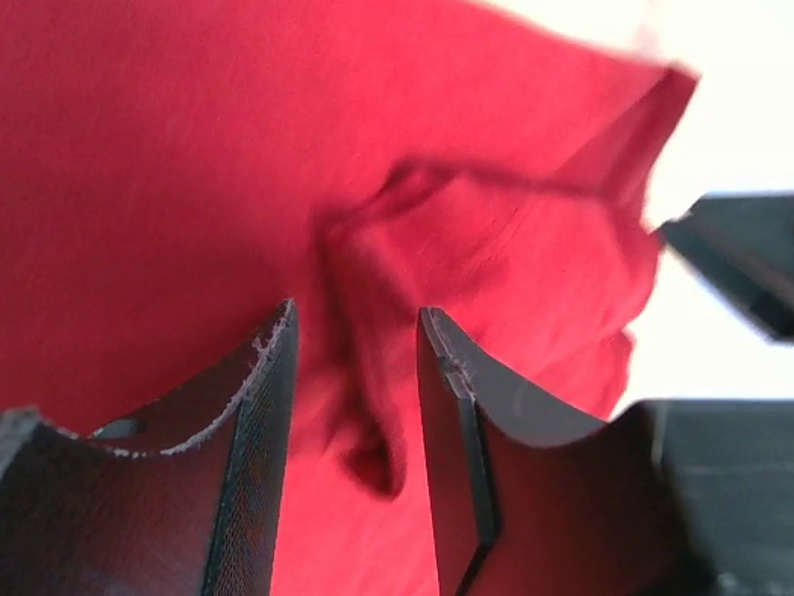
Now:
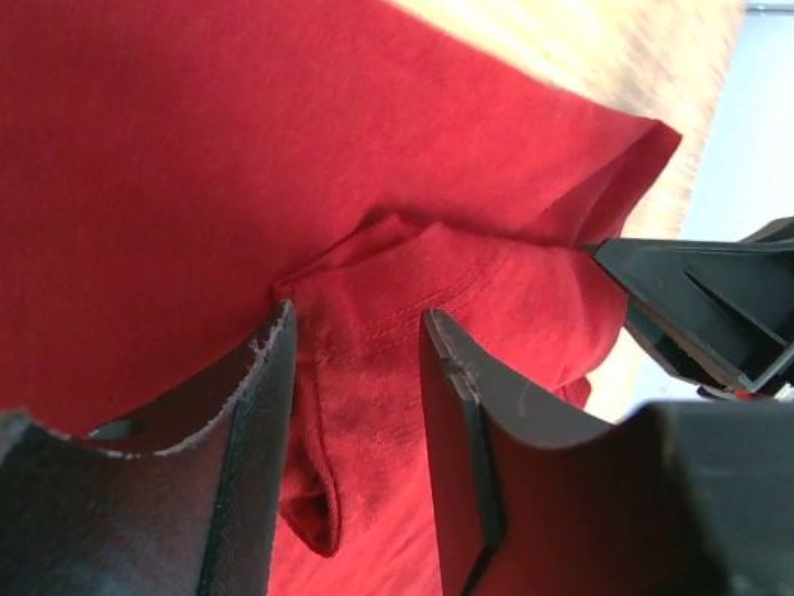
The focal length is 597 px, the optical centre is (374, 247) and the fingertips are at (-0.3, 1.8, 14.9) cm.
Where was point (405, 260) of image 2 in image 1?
[433, 210]
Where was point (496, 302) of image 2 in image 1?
[526, 246]
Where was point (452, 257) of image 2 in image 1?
[479, 204]
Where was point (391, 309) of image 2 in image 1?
[428, 262]
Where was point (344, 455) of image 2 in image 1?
[401, 404]
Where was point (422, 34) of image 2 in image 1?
out of view
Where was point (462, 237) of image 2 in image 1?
[488, 188]
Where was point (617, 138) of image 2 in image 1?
[634, 84]
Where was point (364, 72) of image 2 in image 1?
[375, 29]
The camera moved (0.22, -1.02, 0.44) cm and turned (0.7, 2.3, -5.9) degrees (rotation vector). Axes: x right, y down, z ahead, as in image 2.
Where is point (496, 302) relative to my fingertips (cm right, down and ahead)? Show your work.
Match in image 1: (526, 246)
Lens distortion: small
Without the rotation = (526, 246) rotated by (-0.7, -2.3, 5.9) degrees = (500, 268)
Disparity in y = 268 - 302 = -34 px
Pixels from centre = 268 - 247 = 21 px
Depth = (focal length × move down - pixels from centre × move ahead) / disparity = (597 × (-1.02) - 21 × 0.44) / (-34) = (-608.94 - 9.24) / (-34) = -618.18 / (-34) = 18.2 cm
Right of the camera = (x - centre x) × depth / focal length = (496 - 374) × 18.2 / 597 = 3.7 cm
Down from the camera = (y - centre y) × depth / focal length = (302 - 247) × 18.2 / 597 = 1.7 cm
Offset = (right, down, depth) - fingertips = (3.7, 1.7, 18.2) - (-0.3, 1.8, 14.9) = (4.0, -0.1, 3.3) cm
If I closed now, would that point be between the fingertips? no
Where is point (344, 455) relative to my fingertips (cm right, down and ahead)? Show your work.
Match in image 1: (401, 404)
Lens distortion: small
Without the rotation = (401, 404) rotated by (-0.7, -2.3, 5.9) degrees = (360, 412)
Disparity in y = 412 - 455 = -43 px
Pixels from centre = 412 - 247 = 165 px
Depth = (focal length × move down - pixels from centre × move ahead) / disparity = (597 × (-1.02) - 165 × 0.44) / (-43) = (-608.94 - 72.6) / (-43) = -681.54 / (-43) = 15.8 cm
Right of the camera = (x - centre x) × depth / focal length = (344 - 374) × 15.8 / 597 = -0.8 cm
Down from the camera = (y - centre y) × depth / focal length = (455 - 247) × 15.8 / 597 = 5.5 cm
Offset = (right, down, depth) - fingertips = (-0.8, 5.5, 15.8) - (-0.3, 1.8, 14.9) = (-0.5, 3.7, 0.9) cm
If I closed now, would that point be between the fingertips? no
